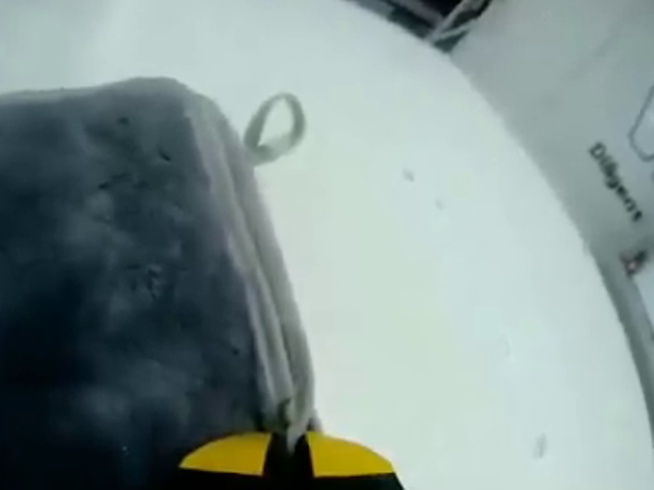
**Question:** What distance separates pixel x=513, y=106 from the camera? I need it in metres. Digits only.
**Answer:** 2.310

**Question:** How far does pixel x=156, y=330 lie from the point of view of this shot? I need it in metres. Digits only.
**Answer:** 0.104

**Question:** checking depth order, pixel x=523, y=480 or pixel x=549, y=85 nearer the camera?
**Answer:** pixel x=523, y=480

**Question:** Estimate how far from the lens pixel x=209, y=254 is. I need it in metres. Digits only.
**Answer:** 0.121

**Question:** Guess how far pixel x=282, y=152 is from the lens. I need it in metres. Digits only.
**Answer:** 0.212

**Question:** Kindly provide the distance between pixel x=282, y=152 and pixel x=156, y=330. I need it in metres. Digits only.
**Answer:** 0.139

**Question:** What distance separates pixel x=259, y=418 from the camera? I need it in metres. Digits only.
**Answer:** 0.104

